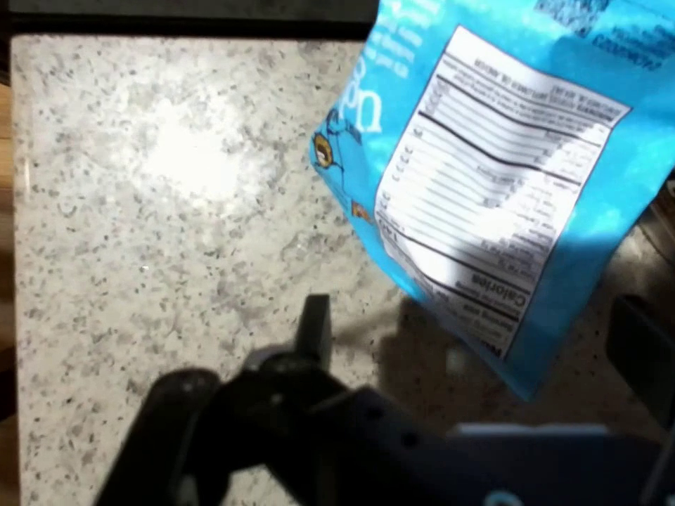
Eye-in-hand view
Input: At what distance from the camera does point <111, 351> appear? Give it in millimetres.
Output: Around 250 mm.
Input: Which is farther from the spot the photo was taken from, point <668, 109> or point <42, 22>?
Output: It's point <42, 22>.
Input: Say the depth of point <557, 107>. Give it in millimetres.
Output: Approximately 146 mm.
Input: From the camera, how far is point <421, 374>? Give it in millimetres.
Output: 244 mm.
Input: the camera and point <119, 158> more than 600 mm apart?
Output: No
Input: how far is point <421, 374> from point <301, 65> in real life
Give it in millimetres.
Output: My estimate is 156 mm.
